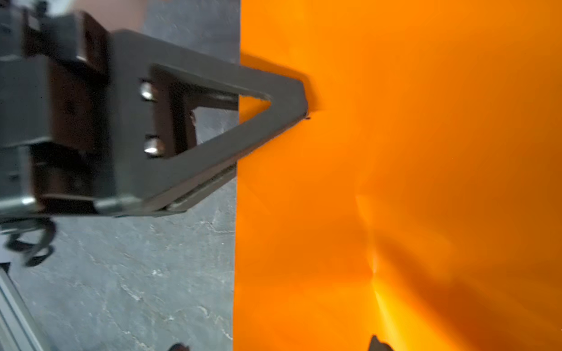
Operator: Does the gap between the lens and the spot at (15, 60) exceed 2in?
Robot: Yes.
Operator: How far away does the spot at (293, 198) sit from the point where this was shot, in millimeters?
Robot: 140mm.
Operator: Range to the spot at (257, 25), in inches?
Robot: 5.4in.
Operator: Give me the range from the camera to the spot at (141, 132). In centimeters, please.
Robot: 11.8cm.
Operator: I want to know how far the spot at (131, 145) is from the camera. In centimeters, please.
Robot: 11.6cm.
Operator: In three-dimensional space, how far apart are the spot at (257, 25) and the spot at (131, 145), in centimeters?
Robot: 7.2cm.
